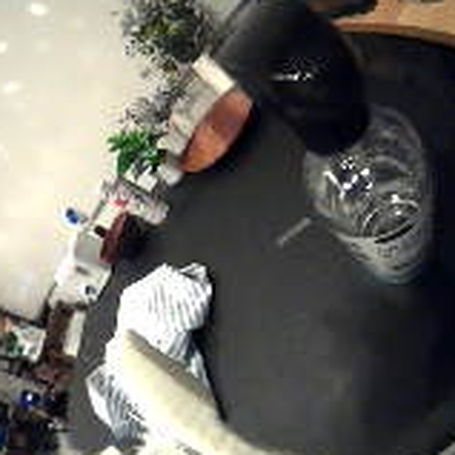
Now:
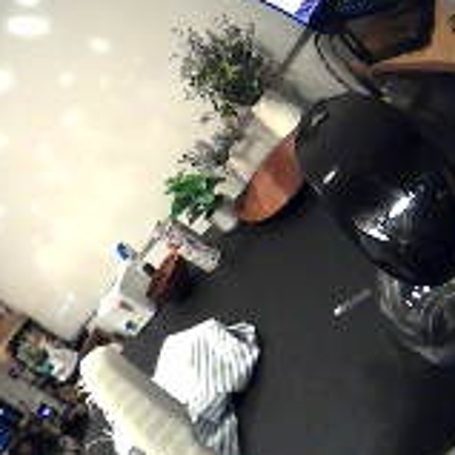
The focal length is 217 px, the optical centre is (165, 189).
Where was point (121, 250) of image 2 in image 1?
[70, 215]
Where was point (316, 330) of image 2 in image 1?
[263, 260]
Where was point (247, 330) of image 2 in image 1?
[198, 270]
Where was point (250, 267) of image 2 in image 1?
[196, 214]
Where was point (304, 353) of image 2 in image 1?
[254, 283]
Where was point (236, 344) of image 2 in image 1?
[189, 285]
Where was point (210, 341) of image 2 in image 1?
[165, 286]
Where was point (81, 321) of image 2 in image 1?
[42, 297]
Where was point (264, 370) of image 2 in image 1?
[219, 304]
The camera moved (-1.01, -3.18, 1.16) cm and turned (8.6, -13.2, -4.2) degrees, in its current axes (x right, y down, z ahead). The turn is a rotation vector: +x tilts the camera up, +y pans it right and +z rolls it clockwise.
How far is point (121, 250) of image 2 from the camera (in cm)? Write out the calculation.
Same point in image 1: (70, 215)
Lens distortion: too large to triangulate
Depth by eye ≈ 80.2 cm
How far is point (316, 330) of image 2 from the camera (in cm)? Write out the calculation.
Same point in image 1: (263, 260)
Lens distortion: too large to triangulate
Depth by eye ≈ 20.5 cm
